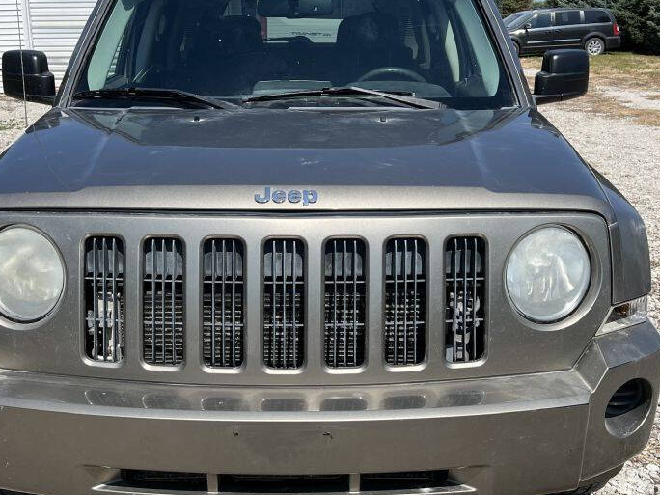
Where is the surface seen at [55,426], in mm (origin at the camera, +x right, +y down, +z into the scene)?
(-695, 454, 2213)

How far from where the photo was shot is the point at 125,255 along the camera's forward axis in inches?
88.2

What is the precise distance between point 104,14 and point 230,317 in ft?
6.69

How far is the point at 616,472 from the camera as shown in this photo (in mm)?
2507

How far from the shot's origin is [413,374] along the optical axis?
2.31 meters

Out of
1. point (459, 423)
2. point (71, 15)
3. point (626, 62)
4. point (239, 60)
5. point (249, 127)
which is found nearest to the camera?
point (459, 423)

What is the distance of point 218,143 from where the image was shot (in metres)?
2.64

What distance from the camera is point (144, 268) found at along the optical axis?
2245 millimetres

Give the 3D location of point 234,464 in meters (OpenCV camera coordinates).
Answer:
(-0.24, 0.55, 2.21)

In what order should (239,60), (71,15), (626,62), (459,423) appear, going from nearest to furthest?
(459,423), (239,60), (71,15), (626,62)

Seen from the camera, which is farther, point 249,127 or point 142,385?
point 249,127

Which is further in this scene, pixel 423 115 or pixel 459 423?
pixel 423 115

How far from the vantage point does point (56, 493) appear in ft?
7.58

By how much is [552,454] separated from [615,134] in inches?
482

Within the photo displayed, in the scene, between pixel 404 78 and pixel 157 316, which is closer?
pixel 157 316

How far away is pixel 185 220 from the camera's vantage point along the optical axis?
2.23 meters

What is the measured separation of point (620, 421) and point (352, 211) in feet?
3.06

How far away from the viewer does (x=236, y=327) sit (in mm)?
2265

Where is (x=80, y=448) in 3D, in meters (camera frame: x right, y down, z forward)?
(-0.63, 0.51, 2.22)

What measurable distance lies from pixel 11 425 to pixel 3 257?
1.44 feet

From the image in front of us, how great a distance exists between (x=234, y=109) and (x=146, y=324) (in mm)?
1103

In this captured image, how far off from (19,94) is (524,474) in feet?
9.38

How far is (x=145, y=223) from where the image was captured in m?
2.23
